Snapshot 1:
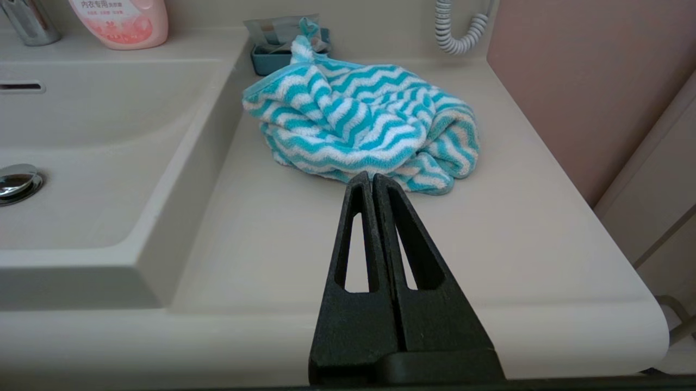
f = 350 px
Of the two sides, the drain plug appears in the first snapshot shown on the left.
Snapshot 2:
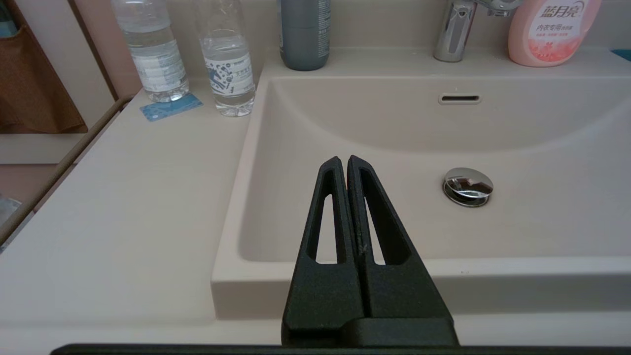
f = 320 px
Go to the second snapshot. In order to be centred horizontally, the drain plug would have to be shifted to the left.
